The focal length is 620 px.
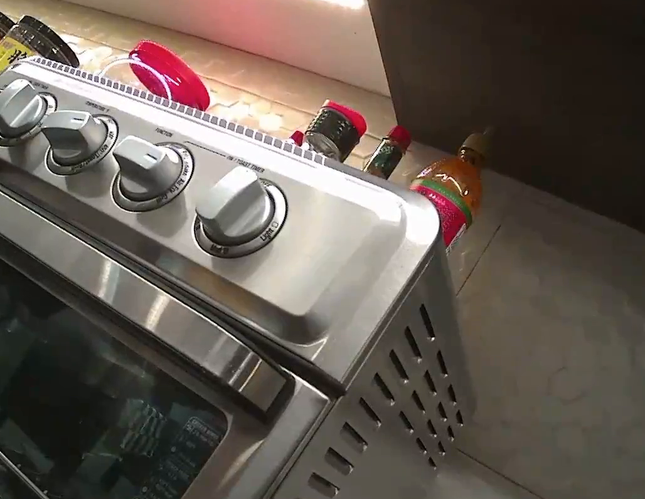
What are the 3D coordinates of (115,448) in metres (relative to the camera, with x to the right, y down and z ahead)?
(-0.101, 0.093, 0.282)

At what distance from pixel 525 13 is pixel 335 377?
0.401 m

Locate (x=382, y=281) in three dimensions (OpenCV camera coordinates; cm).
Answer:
(2.8, 1.3, 29.0)

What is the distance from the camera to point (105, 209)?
1.157 feet

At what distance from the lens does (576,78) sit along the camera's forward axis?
554mm

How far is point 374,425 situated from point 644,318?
0.424 metres

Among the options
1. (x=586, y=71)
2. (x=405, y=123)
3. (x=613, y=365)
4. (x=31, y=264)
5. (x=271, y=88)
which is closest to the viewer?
(x=31, y=264)

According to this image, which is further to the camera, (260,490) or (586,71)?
(586,71)

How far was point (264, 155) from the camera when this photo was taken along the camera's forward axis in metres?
0.342

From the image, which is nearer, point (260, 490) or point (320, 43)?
point (260, 490)

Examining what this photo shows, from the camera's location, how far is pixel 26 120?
412 millimetres

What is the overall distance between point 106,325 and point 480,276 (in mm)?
475

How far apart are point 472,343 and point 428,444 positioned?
0.227 m

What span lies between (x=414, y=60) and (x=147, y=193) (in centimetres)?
41.8

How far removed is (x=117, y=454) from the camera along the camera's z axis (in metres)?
0.281

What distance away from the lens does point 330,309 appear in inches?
11.19

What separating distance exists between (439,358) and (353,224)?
0.426ft

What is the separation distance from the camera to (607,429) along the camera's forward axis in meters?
0.573

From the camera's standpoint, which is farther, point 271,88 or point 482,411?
point 271,88

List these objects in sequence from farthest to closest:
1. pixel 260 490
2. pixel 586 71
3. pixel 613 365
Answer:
pixel 613 365
pixel 586 71
pixel 260 490

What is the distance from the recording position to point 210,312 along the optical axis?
303 mm

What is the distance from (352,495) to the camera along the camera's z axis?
0.347 m

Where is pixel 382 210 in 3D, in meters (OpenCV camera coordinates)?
(0.029, -0.021, 0.307)
